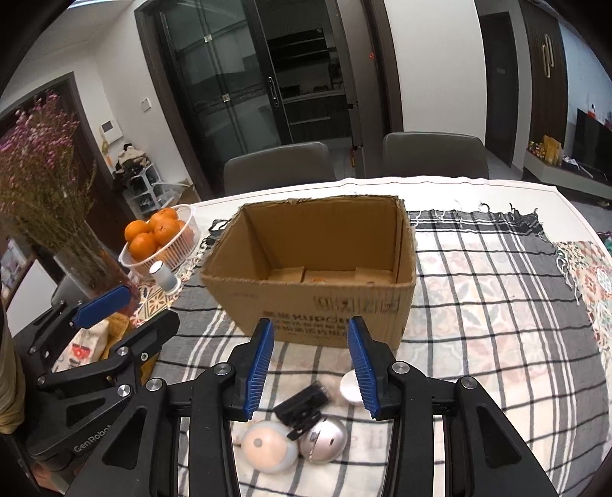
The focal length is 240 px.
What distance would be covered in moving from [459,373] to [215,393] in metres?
0.309

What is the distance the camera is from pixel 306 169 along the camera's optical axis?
26.57 inches

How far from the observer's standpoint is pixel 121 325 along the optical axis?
29.6 cm

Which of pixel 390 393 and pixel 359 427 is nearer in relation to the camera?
pixel 390 393

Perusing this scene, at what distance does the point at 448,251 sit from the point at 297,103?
10.520 feet

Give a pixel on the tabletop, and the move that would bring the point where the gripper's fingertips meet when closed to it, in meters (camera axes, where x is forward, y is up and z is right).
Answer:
(478, 337), offset (0.138, -0.071, 0.245)

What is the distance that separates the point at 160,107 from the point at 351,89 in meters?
1.359

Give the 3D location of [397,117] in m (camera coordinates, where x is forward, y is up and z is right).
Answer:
(1.127, 0.859, 0.519)

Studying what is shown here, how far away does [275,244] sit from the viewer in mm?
388

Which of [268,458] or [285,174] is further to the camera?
[285,174]

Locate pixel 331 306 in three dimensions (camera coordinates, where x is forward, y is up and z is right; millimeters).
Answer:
(226, -42, 21)

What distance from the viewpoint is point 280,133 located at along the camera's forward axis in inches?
55.27

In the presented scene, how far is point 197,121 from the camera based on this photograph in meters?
1.366

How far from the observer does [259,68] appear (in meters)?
1.065

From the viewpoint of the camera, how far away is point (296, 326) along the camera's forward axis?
279mm

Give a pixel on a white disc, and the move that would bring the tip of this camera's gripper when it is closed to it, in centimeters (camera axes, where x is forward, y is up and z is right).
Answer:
(350, 390), offset (10.5, -10.6, 4.5)

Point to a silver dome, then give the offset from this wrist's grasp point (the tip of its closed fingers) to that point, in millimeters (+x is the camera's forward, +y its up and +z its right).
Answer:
[323, 444], offset (73, -161, 14)

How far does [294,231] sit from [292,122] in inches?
127.24

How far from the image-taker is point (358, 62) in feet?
3.534

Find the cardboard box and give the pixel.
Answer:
(318, 275)
